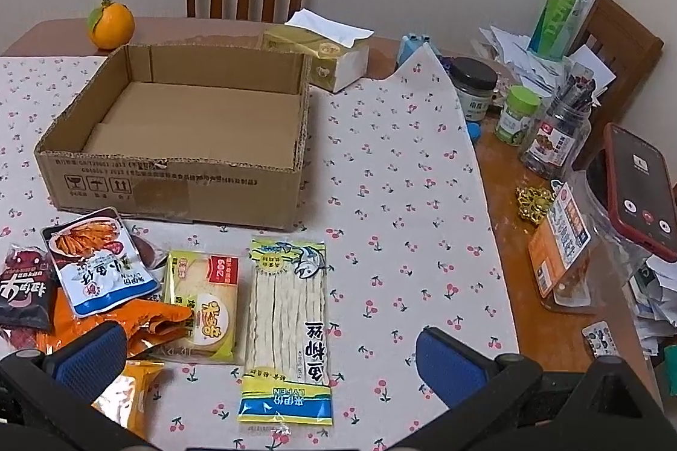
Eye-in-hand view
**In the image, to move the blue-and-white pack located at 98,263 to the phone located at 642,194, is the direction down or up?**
up

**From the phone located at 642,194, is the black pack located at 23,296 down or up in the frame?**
down

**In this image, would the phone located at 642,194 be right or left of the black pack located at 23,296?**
right

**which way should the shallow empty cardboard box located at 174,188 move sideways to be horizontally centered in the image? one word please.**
right

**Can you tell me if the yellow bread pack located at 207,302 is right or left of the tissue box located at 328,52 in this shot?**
left

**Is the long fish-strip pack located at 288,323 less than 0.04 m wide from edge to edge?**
No.

